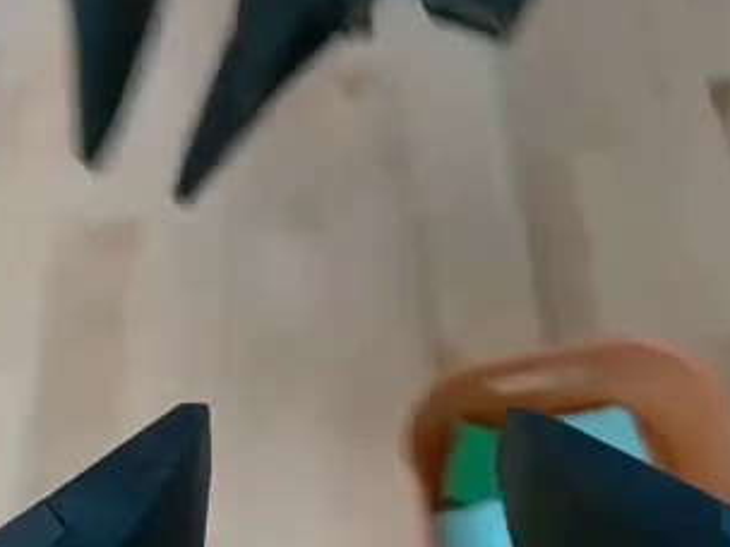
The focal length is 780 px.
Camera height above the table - 32 centimetres
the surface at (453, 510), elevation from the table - 2 centimetres
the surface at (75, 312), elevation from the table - 0 centimetres
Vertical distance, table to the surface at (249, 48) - 16 centimetres
